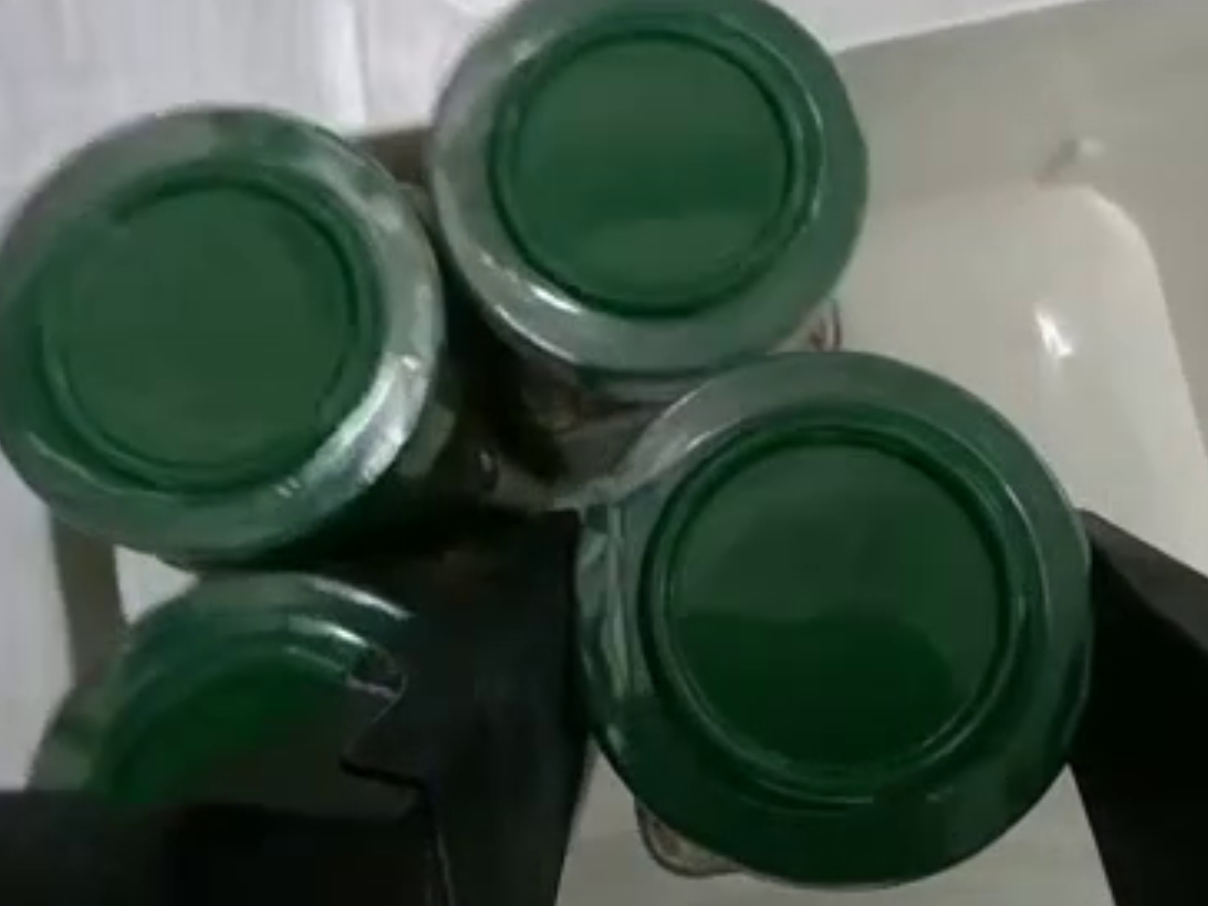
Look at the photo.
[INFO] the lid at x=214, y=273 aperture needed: 38 mm
